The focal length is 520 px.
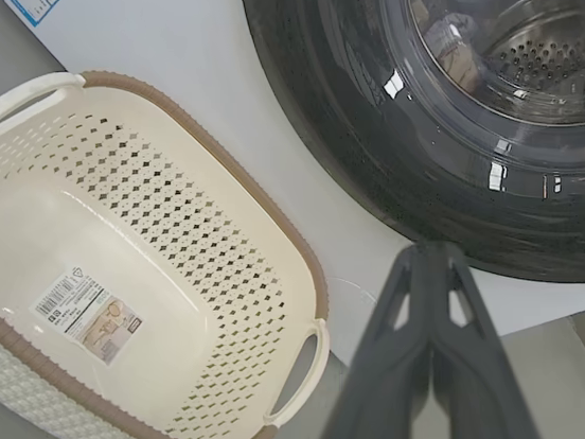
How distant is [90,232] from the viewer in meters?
0.532

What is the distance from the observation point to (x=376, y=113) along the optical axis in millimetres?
405

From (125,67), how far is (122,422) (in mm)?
315

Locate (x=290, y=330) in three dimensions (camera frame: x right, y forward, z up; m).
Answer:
(0.001, 0.500, -0.102)

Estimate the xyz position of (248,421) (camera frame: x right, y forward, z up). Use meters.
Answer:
(-0.030, 0.432, -0.154)

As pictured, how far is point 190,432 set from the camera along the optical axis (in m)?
0.473

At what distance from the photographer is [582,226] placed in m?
0.378

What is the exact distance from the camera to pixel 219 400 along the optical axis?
1.602 ft

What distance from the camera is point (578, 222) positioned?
0.379 metres

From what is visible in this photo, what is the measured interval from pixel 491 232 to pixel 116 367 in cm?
33.7

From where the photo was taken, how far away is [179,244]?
555 mm

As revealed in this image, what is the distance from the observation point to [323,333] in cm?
47.9

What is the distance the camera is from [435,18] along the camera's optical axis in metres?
0.394

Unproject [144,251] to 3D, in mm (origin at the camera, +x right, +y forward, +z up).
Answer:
(-137, 560, -30)

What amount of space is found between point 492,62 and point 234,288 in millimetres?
336

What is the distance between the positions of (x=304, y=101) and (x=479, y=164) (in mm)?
153

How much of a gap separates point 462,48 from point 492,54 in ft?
0.084

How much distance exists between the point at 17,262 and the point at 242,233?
17.3 centimetres
